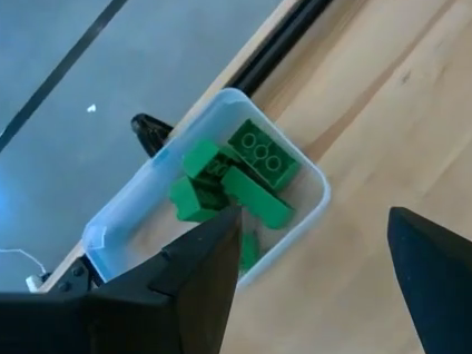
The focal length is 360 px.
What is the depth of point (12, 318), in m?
0.035
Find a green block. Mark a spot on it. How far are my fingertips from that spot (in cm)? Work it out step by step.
Where the fingertips would meet: pixel (321, 225), depth ~ 11.0 cm
Green block: pixel (272, 164), depth ~ 31.9 cm
Ahead = object depth - fingertip depth = 31.9 - 11.0 = 20.9 cm
Right of the fingertips ~ -2.4 cm
Down from the fingertips ~ -1.8 cm
Distance = sqrt(ahead**2 + right**2 + down**2) = sqrt(20.9**2 + (-2.4)**2 + (-1.8)**2) = 21.1 cm
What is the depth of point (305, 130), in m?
0.337
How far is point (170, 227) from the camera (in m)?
0.352
